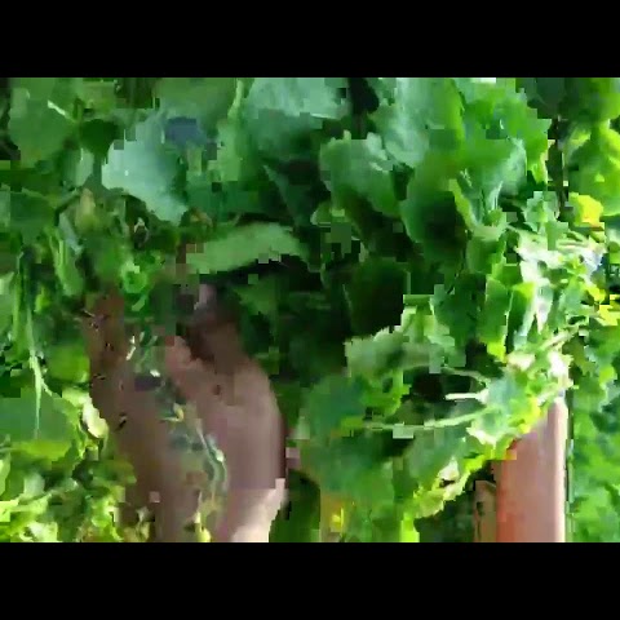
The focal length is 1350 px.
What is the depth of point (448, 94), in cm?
68.7
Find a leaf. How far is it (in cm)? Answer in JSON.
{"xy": [244, 248], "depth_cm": 72.9}
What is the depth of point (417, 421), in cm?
72.2
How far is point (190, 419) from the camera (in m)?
0.773
